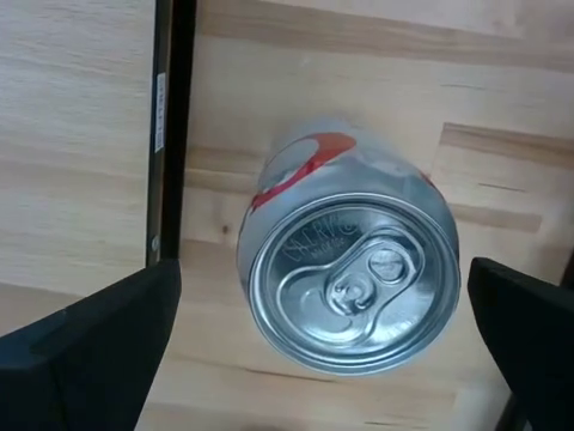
Please report the distance between the lens and pixel (419, 307).
About 111 millimeters.
Please report the distance between the lens and pixel (561, 392).
About 77 millimeters.
Please report the distance between the lens and the Diet Coke can at (350, 287).
About 114 millimeters.
